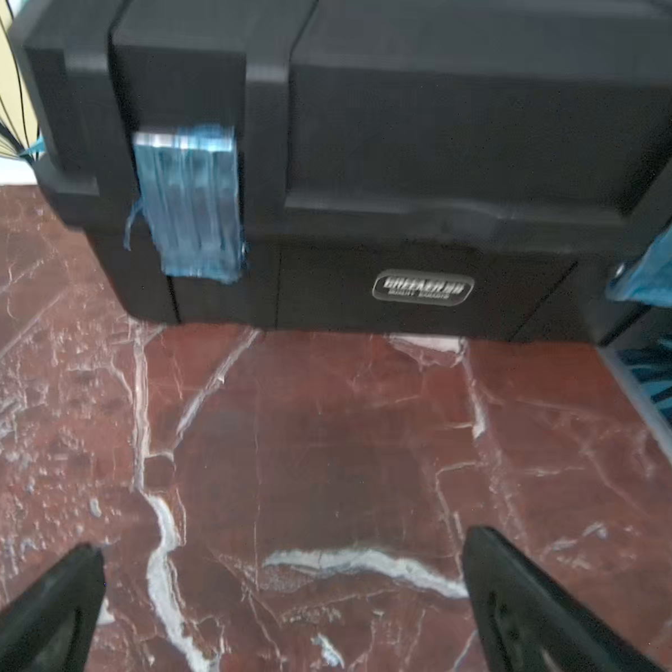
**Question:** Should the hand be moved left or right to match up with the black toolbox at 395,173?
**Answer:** right

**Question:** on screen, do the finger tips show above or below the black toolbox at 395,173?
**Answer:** below

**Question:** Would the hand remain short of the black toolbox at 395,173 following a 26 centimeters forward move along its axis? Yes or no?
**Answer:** no

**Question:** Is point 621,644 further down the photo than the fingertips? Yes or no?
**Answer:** yes

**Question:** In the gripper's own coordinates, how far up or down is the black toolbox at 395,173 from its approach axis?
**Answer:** up by 7.0 centimeters

